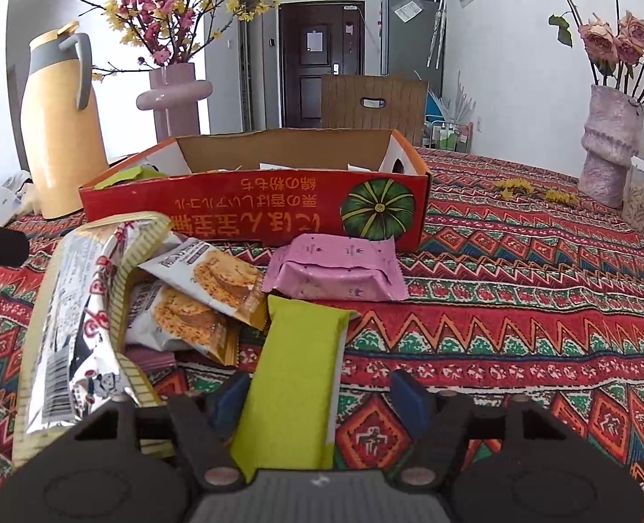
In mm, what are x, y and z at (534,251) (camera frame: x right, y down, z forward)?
(211, -15, 284)

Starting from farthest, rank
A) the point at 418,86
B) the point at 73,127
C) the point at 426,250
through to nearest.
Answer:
the point at 418,86 → the point at 73,127 → the point at 426,250

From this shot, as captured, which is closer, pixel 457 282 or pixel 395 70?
pixel 457 282

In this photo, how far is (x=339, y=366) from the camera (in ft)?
0.466

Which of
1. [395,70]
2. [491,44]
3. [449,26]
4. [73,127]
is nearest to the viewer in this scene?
[73,127]

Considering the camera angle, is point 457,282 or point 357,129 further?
point 357,129

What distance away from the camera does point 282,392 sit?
0.123 m

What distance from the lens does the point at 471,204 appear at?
383 mm

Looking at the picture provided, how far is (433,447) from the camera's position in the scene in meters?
0.061

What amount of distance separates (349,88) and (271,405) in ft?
4.037

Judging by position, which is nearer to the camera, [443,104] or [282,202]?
[282,202]

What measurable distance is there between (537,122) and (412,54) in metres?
1.988

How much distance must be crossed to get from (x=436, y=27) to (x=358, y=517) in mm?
3252

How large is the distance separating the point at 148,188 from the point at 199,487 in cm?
26.1

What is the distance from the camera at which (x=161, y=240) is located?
18.8 centimetres

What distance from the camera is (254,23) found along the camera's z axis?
10.550ft

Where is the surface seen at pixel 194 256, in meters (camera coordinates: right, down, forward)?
(-0.078, -0.004, 0.196)

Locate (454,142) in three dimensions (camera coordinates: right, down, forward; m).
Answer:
(0.769, -0.717, 1.771)

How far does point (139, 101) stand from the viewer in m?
0.498

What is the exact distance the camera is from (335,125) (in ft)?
3.833

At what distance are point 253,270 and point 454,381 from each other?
0.141 m

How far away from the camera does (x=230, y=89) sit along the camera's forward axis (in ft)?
9.540

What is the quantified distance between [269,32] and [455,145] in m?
3.137
